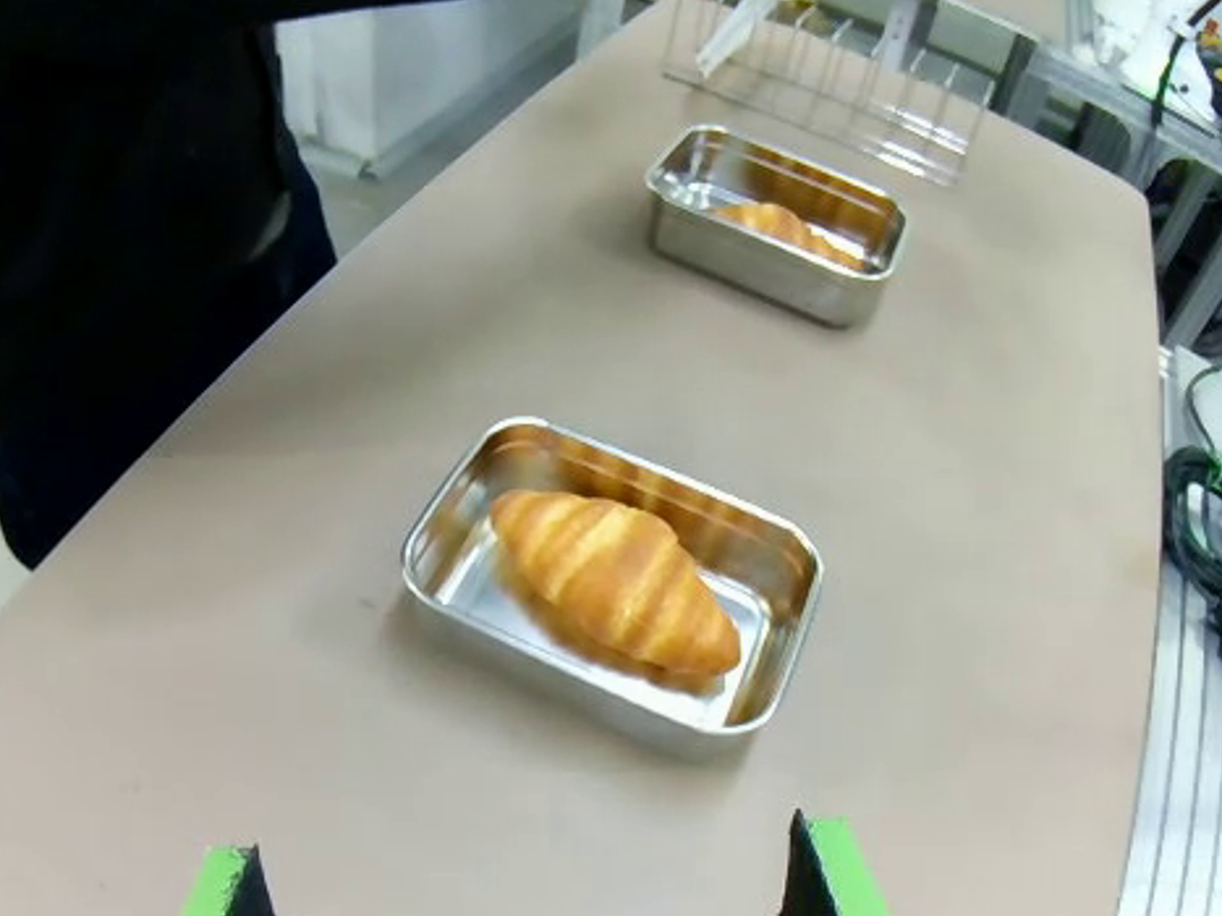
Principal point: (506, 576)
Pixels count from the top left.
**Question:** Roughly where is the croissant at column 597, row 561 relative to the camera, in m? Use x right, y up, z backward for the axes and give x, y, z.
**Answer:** (0.044, 0.007, -0.457)

